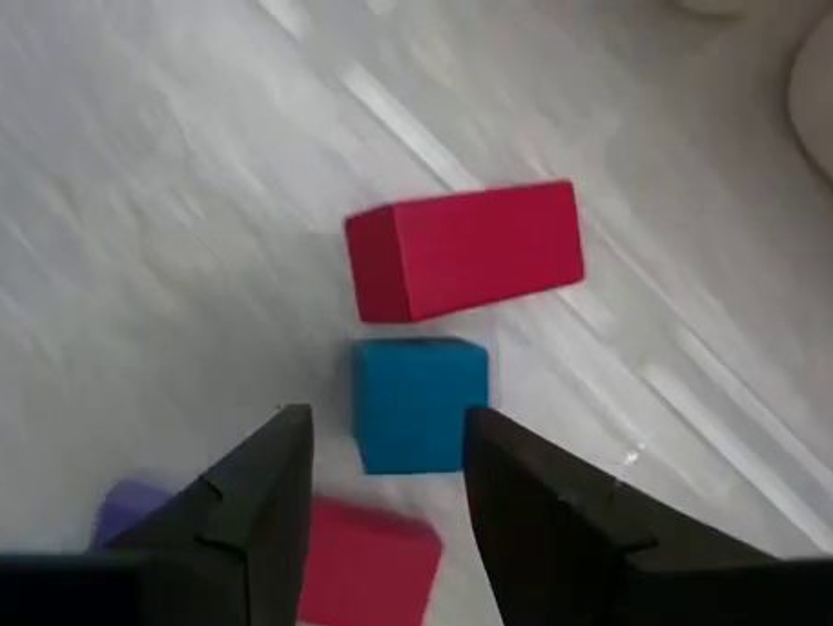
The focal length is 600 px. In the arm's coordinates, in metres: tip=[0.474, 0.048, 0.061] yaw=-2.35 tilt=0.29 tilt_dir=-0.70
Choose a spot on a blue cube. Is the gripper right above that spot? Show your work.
Blue cube: at (420, 406)
Where the gripper would land: (385, 397)
Gap right in the image ≈ 0.008 m
Gap up in the image ≈ -0.002 m
Image right, in the arm's axes = (cos(yaw), sin(yaw)) = (cos(-2.35), sin(-2.35)) = (-0.703, -0.711)
Image up, in the arm's axes = (-sin(yaw), cos(yaw)) = (0.711, -0.703)
Move = gap right × image right + gap up × image up = 0.008 × (-0.703, -0.711) + (-0.002) × (0.711, -0.703) = (-0.007, -0.004) m
Goal = tip + move = (0.474, 0.048) + (-0.007, -0.004) = (0.467, 0.044) m
Distance to move = √((-0.007)² + (-0.004)²) = 0.008 m
Lined up (within 0.02 m)? 0.008 < 0.02, so yes
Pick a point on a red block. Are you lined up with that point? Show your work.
Red block: at (463, 247)
Where the gripper would land: (385, 397)
Gap right in the image ≈ 0.020 m
Gap up in the image ≈ 0.035 m
Image right, in the arm's axes = (cos(yaw), sin(yaw)) = (cos(-2.35), sin(-2.35)) = (-0.703, -0.711)
Image up, in the arm's axes = (-sin(yaw), cos(yaw)) = (0.711, -0.703)
Move = gap right × image right + gap up × image up = 0.020 × (-0.703, -0.711) + 0.035 × (0.711, -0.703) = (0.011, -0.039) m
Goal = tip + move = (0.474, 0.048) + (0.011, -0.039) = (0.485, 0.009) m
Distance to move = √(0.011² + (-0.039)²) = 0.041 m
Lined up (within 0.02 m)? 0.041 ≥ 0.02, so no
